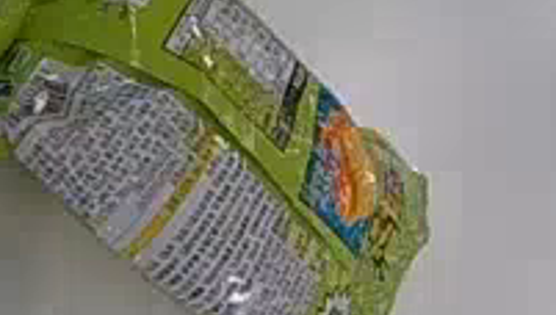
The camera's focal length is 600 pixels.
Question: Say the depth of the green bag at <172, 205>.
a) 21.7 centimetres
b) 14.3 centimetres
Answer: a

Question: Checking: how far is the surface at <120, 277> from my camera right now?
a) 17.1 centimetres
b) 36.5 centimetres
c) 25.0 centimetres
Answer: c

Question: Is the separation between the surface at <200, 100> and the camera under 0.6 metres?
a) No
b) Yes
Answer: b

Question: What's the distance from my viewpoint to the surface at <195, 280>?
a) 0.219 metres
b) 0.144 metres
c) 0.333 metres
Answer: a

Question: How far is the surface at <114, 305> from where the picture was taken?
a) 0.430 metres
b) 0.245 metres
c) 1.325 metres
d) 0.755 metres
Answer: b

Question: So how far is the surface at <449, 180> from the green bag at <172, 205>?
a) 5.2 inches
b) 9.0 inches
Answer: b

